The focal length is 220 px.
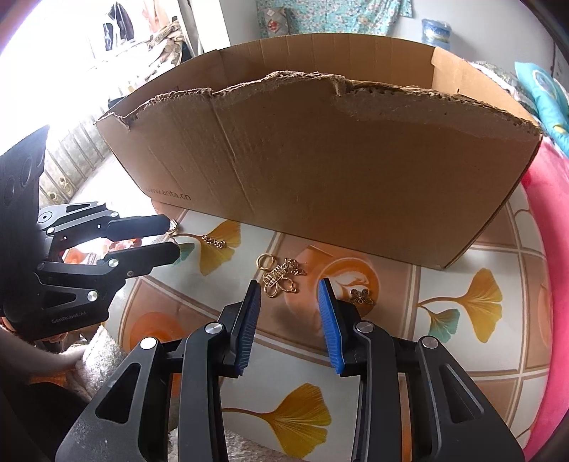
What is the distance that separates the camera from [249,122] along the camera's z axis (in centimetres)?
8.3

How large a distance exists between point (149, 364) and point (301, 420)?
86 millimetres

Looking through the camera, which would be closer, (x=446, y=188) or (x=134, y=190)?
(x=446, y=188)

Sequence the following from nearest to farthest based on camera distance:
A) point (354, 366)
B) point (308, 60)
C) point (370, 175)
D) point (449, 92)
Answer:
1. point (354, 366)
2. point (370, 175)
3. point (449, 92)
4. point (308, 60)

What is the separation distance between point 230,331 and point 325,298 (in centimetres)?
4.8

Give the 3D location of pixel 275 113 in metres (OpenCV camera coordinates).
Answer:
(-0.006, -0.047, 0.076)

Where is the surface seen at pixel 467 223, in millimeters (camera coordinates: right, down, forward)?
(86, -5, 82)

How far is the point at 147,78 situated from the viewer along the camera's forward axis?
3.875 feet

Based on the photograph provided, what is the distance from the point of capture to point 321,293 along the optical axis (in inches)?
4.44

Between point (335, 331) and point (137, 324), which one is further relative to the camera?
point (137, 324)

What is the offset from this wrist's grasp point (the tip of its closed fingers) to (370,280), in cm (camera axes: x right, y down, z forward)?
(4.9, -0.7, 0.2)

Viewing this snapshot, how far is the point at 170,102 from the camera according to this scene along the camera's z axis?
8.2 centimetres

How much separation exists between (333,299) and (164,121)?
13.2cm

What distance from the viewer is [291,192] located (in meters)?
0.116

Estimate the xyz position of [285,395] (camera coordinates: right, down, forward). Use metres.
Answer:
(-0.003, 0.090, 0.098)

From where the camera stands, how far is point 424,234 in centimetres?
10.2

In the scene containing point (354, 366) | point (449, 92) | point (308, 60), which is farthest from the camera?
point (308, 60)

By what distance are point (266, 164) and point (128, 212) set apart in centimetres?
20.8

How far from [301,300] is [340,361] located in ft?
0.208

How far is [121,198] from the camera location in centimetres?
22.7

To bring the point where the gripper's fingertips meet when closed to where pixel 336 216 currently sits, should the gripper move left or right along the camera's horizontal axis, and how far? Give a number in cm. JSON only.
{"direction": "right", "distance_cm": 2.4}

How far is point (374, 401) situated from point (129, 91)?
1897 mm

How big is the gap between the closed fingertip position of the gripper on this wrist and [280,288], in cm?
1.1

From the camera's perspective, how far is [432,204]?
0.083m

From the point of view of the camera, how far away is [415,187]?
0.081 metres

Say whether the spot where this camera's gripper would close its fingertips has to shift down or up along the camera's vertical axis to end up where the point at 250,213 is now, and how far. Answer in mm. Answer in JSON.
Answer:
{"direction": "up", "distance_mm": 51}

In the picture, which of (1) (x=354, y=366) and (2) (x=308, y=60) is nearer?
(1) (x=354, y=366)
